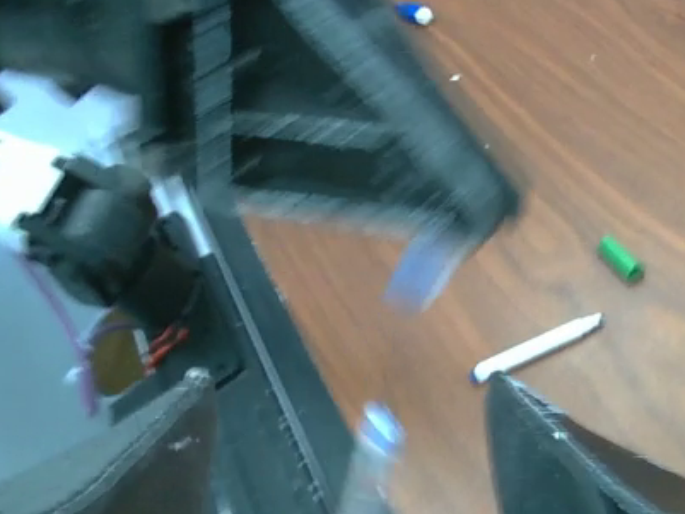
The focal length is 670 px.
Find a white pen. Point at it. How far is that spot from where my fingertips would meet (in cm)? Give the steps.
Where the fingertips would meet: at (347, 390), depth ≈ 14.9 cm
White pen: at (569, 332), depth ≈ 39.9 cm
Ahead = object depth - fingertip depth = 39.9 - 14.9 = 25.0 cm
Right of the fingertips ≈ 13.0 cm
Down from the fingertips ≈ -0.5 cm
Straight-line distance = sqrt(ahead^2 + right^2 + down^2) = sqrt(25.0^2 + 13.0^2 + (-0.5)^2) = 28.2 cm
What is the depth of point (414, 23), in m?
0.611
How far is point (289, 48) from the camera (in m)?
0.176
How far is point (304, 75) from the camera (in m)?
0.177
